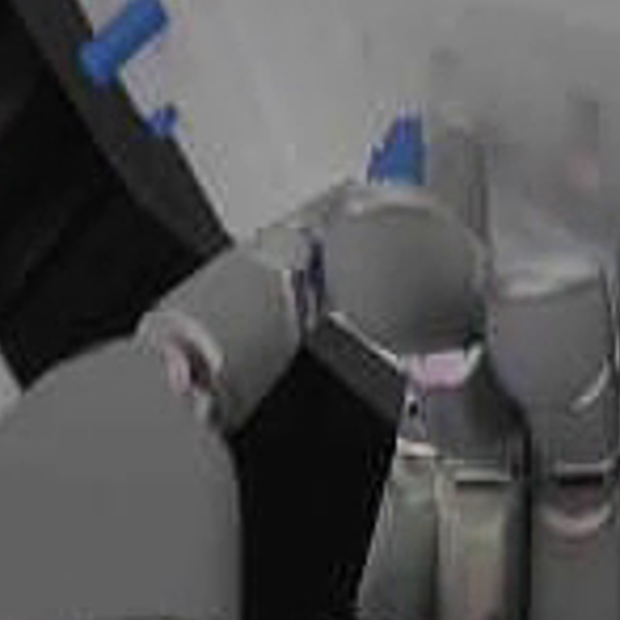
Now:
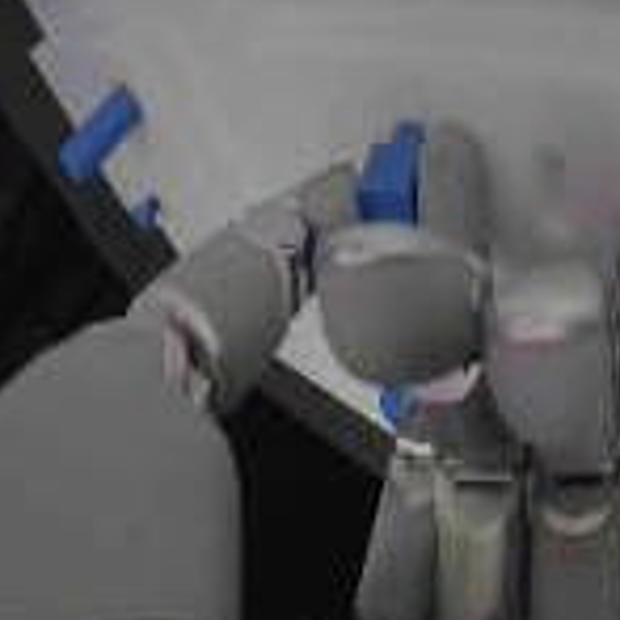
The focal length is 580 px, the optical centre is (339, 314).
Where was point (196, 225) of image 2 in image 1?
[212, 138]
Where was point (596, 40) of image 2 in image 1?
out of view
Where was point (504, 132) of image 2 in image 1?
[541, 74]
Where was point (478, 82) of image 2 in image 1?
[520, 20]
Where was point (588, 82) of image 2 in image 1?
out of view
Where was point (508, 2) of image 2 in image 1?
out of view
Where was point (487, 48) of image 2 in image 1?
out of view
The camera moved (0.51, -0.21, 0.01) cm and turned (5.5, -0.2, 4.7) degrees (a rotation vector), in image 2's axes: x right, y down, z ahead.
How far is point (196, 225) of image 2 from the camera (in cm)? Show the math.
Match in image 1: (212, 138)
Lens distortion: too large to triangulate
Depth ≈ 28.1 cm
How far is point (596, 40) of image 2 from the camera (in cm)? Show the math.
Match in image 1: out of view, so can't triangulate
Depth ≈ 9.1 cm
